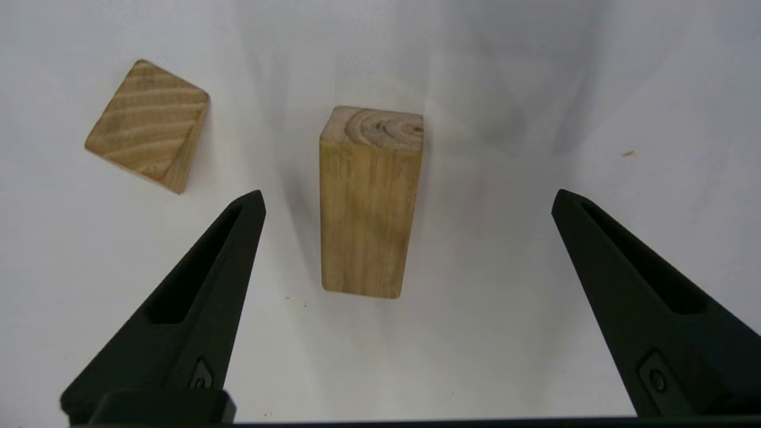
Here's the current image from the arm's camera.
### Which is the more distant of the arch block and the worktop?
worktop

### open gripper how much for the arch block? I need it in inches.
1.1

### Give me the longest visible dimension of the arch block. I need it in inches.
2.5

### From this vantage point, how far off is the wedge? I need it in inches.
4.9

